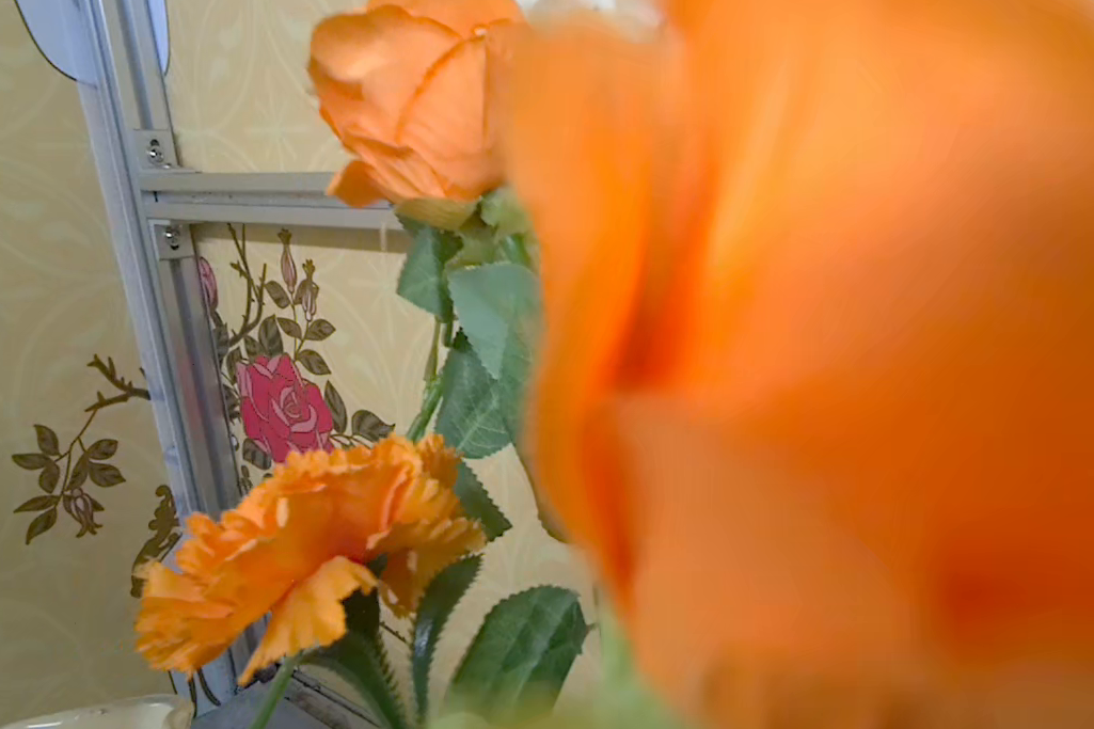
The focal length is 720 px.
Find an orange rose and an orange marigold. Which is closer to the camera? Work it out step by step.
Orange rose: pixel (402, 64), depth ~ 18.1 cm
Orange marigold: pixel (345, 509), depth ~ 14.8 cm
Compare the depths: 14.8 < 18.1
Closer: orange marigold
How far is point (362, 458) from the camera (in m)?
0.154
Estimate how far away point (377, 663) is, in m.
0.161
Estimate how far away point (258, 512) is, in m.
0.146
